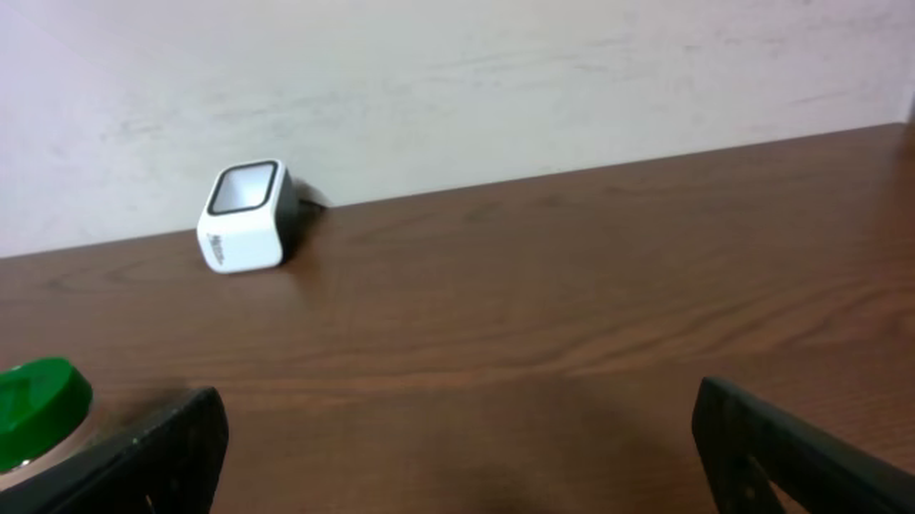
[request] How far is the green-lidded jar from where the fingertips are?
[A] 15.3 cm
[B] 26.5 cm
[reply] B
